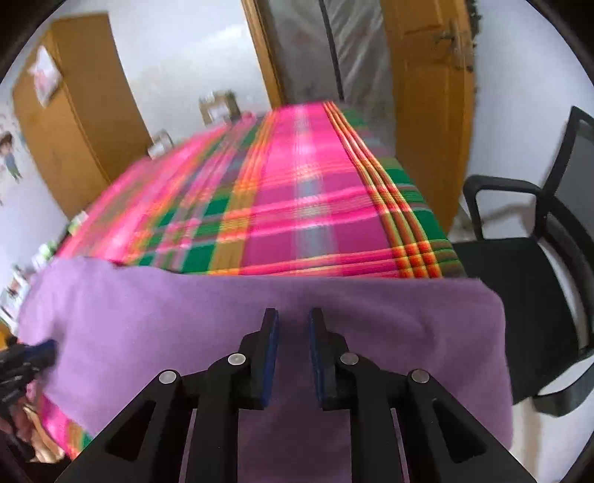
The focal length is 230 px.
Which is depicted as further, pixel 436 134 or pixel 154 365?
pixel 436 134

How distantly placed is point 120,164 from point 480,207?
2066 millimetres

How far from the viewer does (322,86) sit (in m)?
1.294

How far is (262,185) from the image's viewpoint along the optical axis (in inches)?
10.29

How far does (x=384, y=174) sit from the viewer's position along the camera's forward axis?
22.5 centimetres

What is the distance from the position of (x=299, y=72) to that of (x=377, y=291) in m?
1.688

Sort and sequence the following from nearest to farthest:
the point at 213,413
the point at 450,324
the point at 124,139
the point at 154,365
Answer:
the point at 213,413
the point at 450,324
the point at 154,365
the point at 124,139

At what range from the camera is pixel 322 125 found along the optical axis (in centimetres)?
38.1

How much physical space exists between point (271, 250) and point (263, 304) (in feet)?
0.190

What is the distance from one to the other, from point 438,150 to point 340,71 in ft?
3.207

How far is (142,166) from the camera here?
1.913 feet

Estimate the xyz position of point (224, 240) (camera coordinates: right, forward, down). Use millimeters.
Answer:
(-68, 208, -13)

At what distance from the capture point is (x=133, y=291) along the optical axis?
167 millimetres

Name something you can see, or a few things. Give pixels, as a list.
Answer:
- black chair [527,282]

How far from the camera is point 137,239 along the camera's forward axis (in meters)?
0.255

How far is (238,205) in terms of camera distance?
0.800ft

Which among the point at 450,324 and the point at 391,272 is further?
the point at 391,272

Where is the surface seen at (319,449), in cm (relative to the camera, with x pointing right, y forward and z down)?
(1.1, 8.3, 9.6)
